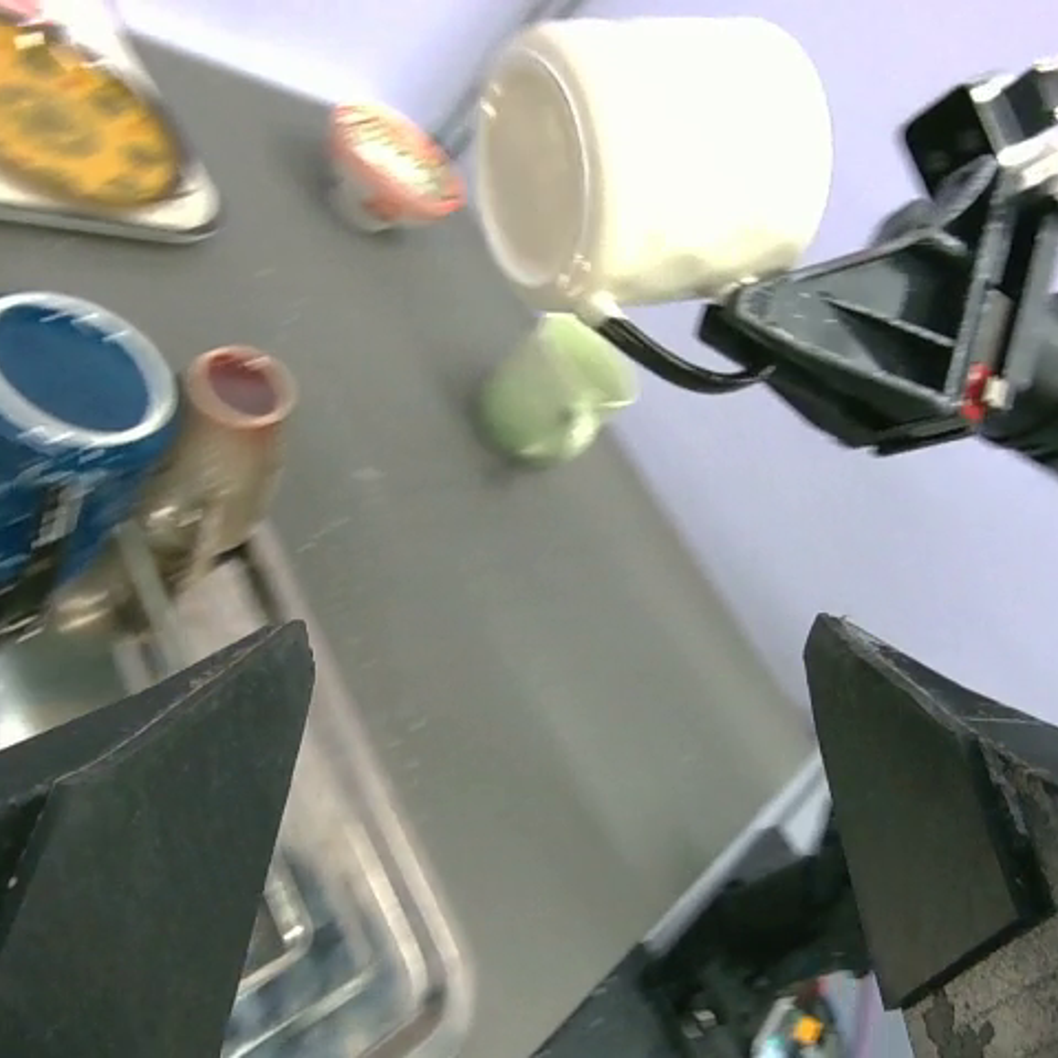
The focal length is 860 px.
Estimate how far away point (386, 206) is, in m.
0.67
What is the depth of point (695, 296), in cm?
28.6
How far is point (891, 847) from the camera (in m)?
0.11
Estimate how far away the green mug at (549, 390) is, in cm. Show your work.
Real size ≈ 8.6 cm
Opposite edges: (510, 356), (597, 433)
Size in pixels = sqrt((597 - 510)^2 + (433 - 356)^2) = 116 px
Depth = focal length * real size / size in pixels = 860 * 8.6 / 116 = 63.8 cm
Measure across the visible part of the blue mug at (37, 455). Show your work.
Real size ≈ 11.5 cm
Opposite edges: (1, 590), (79, 300)
Size in pixels = sqrt((79 - 1)^2 + (590 - 300)^2) = 300 px
